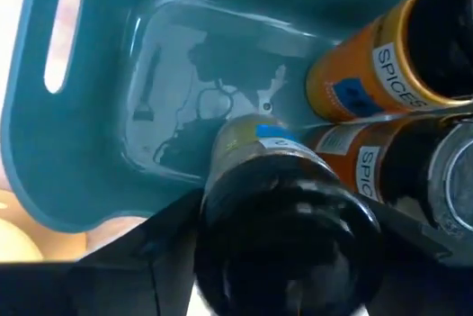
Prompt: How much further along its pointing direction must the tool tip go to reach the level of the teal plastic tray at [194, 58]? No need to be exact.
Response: ~9 centimetres.

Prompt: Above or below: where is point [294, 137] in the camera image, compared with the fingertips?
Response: Above.

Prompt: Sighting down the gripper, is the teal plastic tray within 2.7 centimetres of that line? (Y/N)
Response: N.

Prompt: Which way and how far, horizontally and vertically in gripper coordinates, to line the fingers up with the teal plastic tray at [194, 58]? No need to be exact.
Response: 4 centimetres to the left, then 5 centimetres up.

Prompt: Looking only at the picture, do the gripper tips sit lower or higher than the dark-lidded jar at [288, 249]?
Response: Higher.

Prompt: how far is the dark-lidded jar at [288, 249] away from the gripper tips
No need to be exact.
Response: ~5 centimetres.

